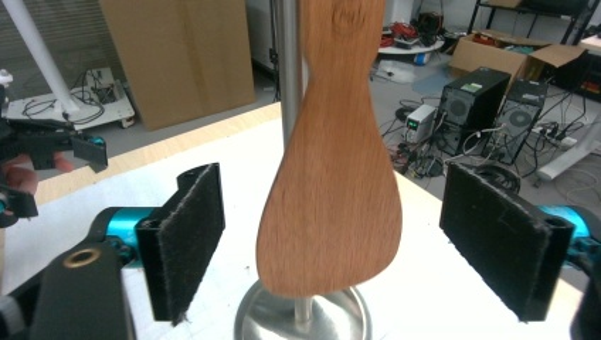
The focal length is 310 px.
- What is the distance between the camera and the brown wooden spatula at (329, 176)?
- 13 centimetres
- From where this photo was taken, how far away is point (484, 43)?
- 245 centimetres
- Can you tell me which is farther away, point (425, 75) or point (54, 216)?
- Point (425, 75)
- is point (54, 104) more distant from the lens than point (136, 271)
(Y/N)
- Y
- What's the z-distance of point (24, 98) from the camera?
- 211 centimetres
- Along the viewing direction, how far away is point (251, 40)?
- 245 centimetres
- The brown wooden spatula at (329, 176) and point (425, 75): distance?
- 283 centimetres
